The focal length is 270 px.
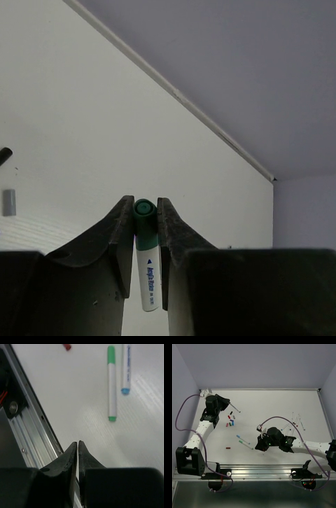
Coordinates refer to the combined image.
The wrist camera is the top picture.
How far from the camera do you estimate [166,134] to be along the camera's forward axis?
21.24 inches

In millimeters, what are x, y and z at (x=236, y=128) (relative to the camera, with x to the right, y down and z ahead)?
(176, -101, 710)

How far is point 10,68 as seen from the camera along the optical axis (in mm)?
329

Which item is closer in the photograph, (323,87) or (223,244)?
(323,87)

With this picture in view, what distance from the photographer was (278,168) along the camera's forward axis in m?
0.887

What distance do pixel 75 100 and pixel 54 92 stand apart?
0.032 meters

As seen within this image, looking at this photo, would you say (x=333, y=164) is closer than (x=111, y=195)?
No

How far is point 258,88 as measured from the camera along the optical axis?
562mm

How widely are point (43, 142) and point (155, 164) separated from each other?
0.208m

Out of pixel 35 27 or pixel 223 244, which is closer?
pixel 35 27

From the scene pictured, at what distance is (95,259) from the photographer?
0.065 metres

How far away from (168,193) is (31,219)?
0.257 metres

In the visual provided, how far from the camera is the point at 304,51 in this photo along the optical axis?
0.461 m

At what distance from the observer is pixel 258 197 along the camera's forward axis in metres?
0.818

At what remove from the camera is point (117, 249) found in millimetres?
81

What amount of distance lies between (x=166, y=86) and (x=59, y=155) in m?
0.299

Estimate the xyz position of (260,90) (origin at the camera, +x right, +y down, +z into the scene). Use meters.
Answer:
(0.188, -0.157, 0.565)
